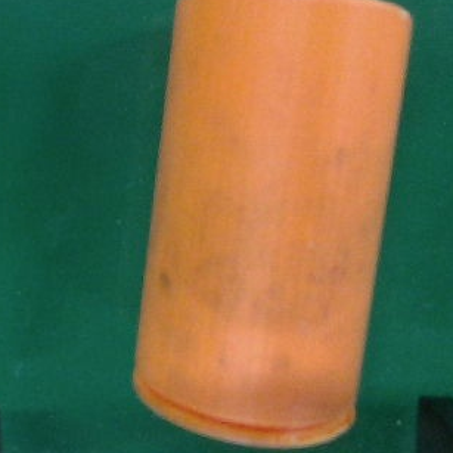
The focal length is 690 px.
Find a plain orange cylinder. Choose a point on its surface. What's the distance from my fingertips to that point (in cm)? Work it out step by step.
Where the fingertips would meet: pixel (203, 416), depth ~ 16.0 cm
Plain orange cylinder: pixel (286, 77), depth ~ 12.1 cm
Ahead = object depth - fingertip depth = 12.1 - 16.0 = -3.9 cm
Right of the fingertips ~ 1.2 cm
Down from the fingertips ~ -7.4 cm
Total distance = sqrt(ahead**2 + right**2 + down**2) = sqrt((-3.9)**2 + 1.2**2 + (-7.4)**2) = 8.5 cm
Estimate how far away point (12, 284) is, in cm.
15.6
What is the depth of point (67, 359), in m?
0.16
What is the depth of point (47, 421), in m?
0.16
